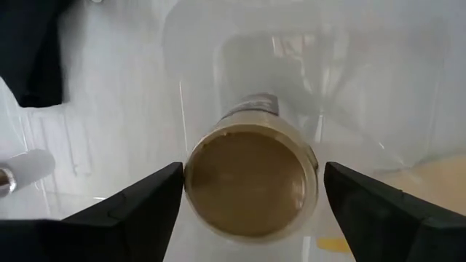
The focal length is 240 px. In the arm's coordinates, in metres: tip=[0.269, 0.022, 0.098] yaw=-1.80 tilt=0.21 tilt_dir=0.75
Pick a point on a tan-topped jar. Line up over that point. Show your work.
Tan-topped jar: at (251, 185)
Where the gripper would land: (256, 174)
Offset right in the image ≈ -0.001 m
Offset up in the image ≈ -0.002 m
Image right, in the arm's axes = (cos(yaw), sin(yaw)) = (cos(-1.80), sin(-1.80)) = (-0.227, -0.974)
Image up, in the arm's axes = (-sin(yaw), cos(yaw)) = (0.974, -0.227)
Move = offset right × image right + offset up × image up = -0.001 × (-0.227, -0.974) + (-0.002) × (0.974, -0.227) = (-0.002, 0.001) m
New position = tip + move = (0.269, 0.022) + (-0.002, 0.001) = (0.267, 0.023) m
Length of the move = √((-0.002)² + 0.001²) = 0.002 m
Already lined up (within 0.02 m)? 0.002 < 0.02, so yes
